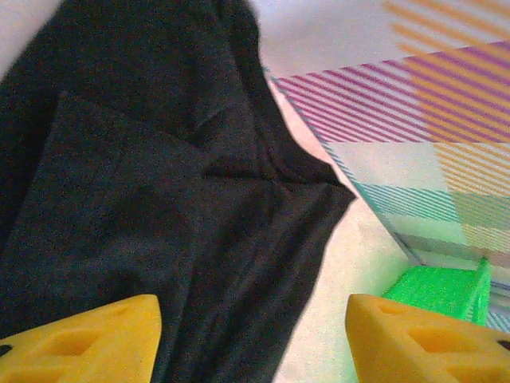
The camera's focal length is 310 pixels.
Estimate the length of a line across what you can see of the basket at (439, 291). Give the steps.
Actual size ≈ 13.1 cm
Opposite edges: (405, 271), (488, 294)
Apparent size = √((488 - 405)² + (294 - 271)²) = 86 px
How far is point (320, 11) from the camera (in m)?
0.16
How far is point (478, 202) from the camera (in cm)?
28.9
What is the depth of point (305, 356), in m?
0.29
